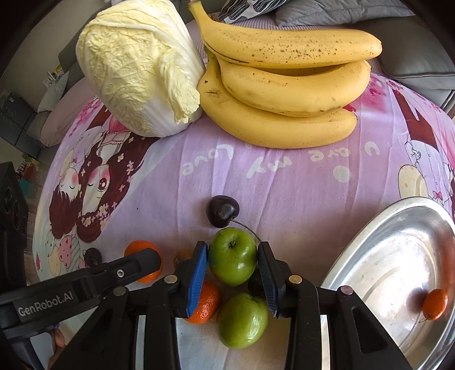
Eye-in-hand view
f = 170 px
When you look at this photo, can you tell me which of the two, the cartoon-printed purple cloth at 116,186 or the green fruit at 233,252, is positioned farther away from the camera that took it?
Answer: cartoon-printed purple cloth
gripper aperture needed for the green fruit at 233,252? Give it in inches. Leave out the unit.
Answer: 1.3
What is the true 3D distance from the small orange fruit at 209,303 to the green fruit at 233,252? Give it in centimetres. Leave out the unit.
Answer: 4.8
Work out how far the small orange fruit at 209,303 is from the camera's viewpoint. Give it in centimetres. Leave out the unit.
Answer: 11.4
